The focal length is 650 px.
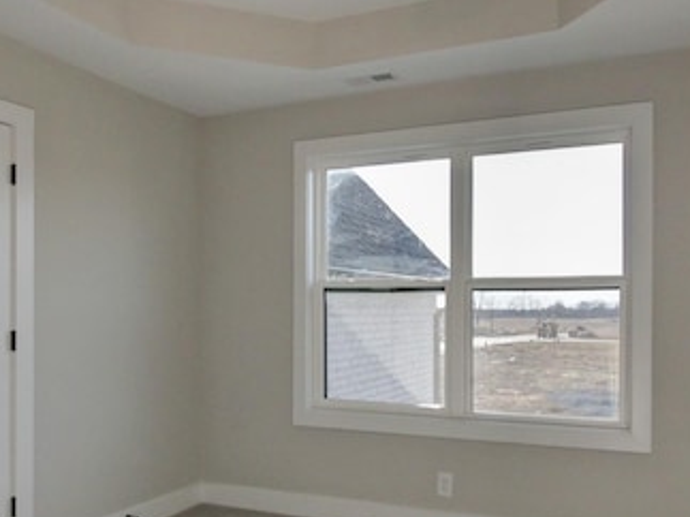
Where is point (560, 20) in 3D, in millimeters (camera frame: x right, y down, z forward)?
(958, -1050, 2886)

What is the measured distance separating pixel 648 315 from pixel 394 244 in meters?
1.45

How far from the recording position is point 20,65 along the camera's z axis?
322 cm

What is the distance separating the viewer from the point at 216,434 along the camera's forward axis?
4235 mm

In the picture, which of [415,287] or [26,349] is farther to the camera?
[415,287]

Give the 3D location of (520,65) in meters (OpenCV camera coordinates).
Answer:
(0.91, -1.00, 3.37)

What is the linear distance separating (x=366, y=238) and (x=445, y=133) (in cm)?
79

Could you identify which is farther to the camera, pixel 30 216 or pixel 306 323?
pixel 306 323

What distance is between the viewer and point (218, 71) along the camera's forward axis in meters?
3.51

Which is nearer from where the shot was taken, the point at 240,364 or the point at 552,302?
the point at 552,302

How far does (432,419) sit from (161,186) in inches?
84.1

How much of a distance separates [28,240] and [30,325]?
41 cm

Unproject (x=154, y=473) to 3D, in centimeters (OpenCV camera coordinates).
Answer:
(-113, 129, 391)

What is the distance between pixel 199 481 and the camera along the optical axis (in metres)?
4.24

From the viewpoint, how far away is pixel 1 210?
3.10m

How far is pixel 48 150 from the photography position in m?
3.34

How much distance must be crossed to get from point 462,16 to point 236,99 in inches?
59.3

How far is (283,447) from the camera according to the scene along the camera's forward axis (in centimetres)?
400

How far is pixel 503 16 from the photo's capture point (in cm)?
302

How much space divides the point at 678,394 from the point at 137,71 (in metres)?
3.18

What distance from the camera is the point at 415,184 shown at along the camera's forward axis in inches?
150
